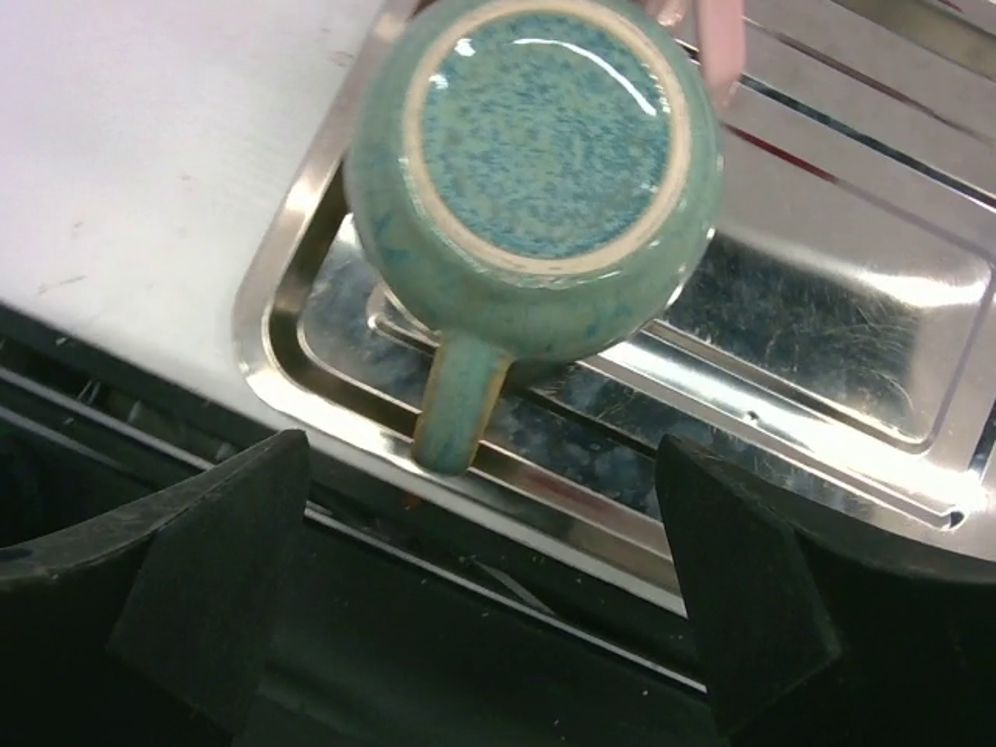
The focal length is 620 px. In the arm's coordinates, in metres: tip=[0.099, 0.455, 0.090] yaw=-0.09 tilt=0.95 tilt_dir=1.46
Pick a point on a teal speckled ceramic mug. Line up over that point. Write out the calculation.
Teal speckled ceramic mug: at (534, 164)
Going straight down, the gripper lands at: (481, 444)
Gap right in the picture ≈ 0.012 m
Gap up in the picture ≈ 0.069 m
Picture right, in the arm's axes = (cos(yaw), sin(yaw)) = (cos(-0.09), sin(-0.09)) = (0.996, -0.090)
Picture up, in the arm's axes = (-sin(yaw), cos(yaw)) = (0.090, 0.996)
Move = gap right * picture right + gap up * picture up = 0.012 * (0.996, -0.090) + 0.069 * (0.090, 0.996) = (0.018, 0.068) m
Target = tip + move = (0.099, 0.455) + (0.018, 0.068) = (0.117, 0.523) m
Distance to move = sqrt(0.018^2 + 0.068^2) = 0.070 m
Lined up already (within 0.02 m)? 0.070 >= 0.02, so no
